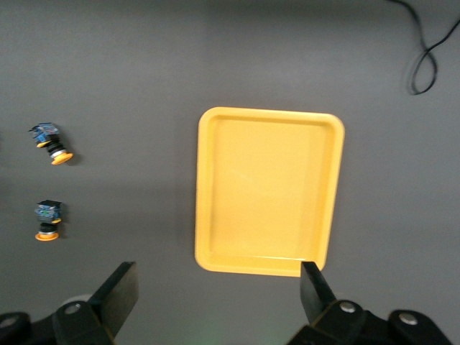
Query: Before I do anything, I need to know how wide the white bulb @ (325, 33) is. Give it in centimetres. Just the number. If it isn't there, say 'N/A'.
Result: N/A
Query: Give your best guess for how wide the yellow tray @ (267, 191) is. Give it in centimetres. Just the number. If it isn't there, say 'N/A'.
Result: 26.7
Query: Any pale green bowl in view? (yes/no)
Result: no
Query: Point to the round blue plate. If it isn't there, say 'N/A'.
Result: N/A
